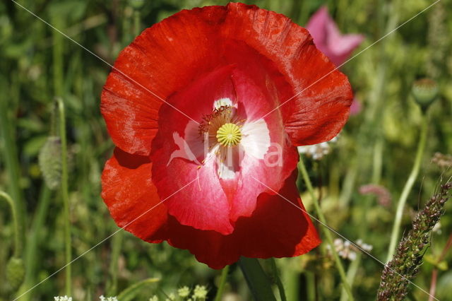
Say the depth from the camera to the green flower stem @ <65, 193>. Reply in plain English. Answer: Approximately 337 millimeters.
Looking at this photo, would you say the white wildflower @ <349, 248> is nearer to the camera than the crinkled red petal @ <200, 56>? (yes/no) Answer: no
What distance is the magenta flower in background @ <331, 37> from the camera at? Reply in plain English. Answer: Close to 504 millimeters.
